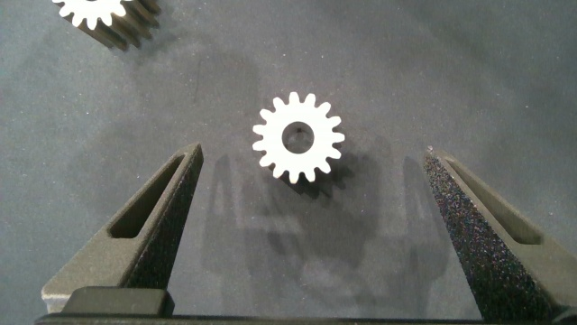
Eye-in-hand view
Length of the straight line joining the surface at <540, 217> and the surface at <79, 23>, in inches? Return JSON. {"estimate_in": 10}
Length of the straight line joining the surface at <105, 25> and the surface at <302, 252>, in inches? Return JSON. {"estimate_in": 6}
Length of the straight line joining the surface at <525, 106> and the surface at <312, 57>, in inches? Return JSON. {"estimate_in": 5}
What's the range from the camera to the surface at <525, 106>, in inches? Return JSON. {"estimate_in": 6}
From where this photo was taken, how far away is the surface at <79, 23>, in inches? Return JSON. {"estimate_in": 5}
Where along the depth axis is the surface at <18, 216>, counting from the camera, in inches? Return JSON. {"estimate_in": 6}
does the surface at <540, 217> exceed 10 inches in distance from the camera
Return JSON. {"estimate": false}
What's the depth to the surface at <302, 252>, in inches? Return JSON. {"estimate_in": 6}
